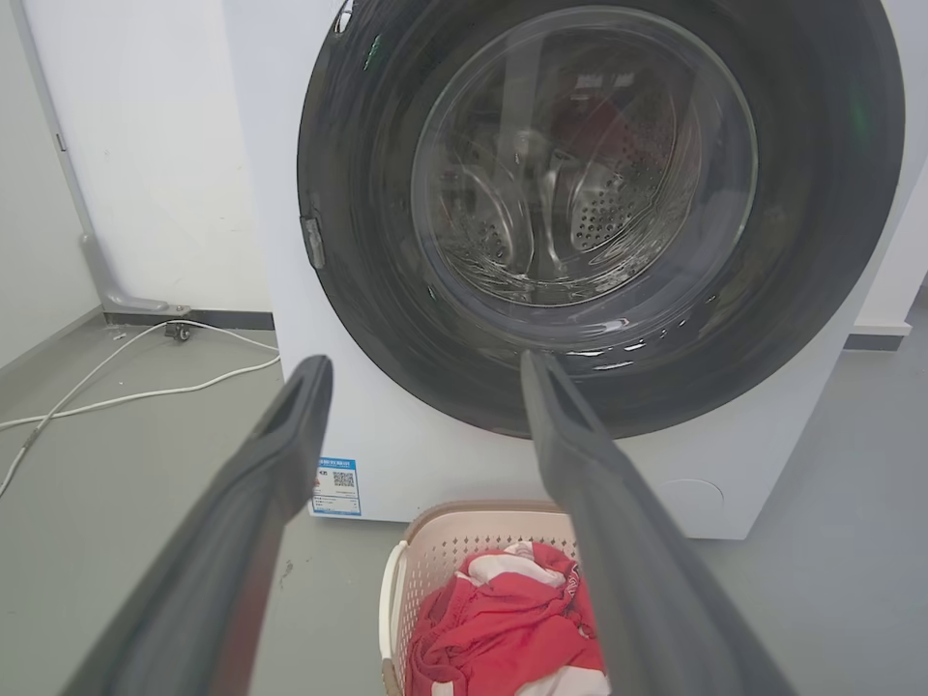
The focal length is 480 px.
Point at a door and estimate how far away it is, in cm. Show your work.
Position in the image: (801, 192)
Endpoints: (300, 218), (884, 218)
Apparent size = 884 - 300 = 584 px
Actual size ≈ 48.7 cm
Depth = focal length × actual size / apparent size = 480 × 48.7 / 584 = 40.0 cm
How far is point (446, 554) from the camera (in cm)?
55.8
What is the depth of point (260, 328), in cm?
120.8
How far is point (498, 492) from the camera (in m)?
0.614
